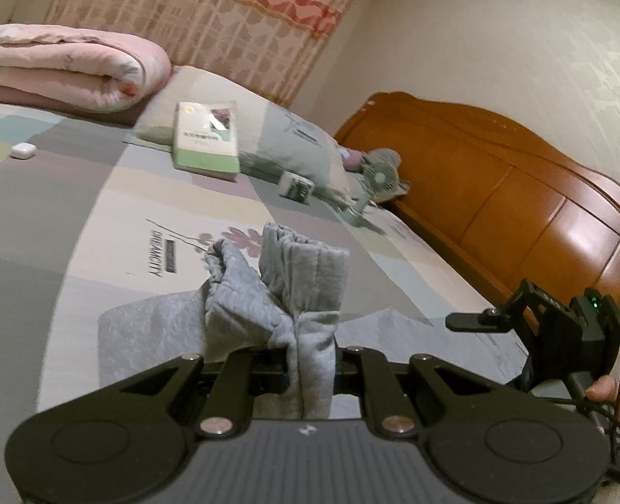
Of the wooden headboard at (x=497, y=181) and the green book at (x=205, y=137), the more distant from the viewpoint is the wooden headboard.
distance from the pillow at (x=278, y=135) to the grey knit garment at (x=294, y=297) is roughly eighty-four centimetres
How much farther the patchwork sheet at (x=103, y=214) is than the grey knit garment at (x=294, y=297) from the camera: twenty-six centimetres.
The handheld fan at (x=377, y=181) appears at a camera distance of eighty-six centimetres.
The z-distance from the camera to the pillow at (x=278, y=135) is eighty-six centimetres.
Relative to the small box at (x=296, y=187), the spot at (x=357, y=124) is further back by ninety-eight centimetres.
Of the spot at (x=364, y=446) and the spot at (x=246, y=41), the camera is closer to the spot at (x=364, y=446).
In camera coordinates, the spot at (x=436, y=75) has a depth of one hundred forty-seven centimetres.
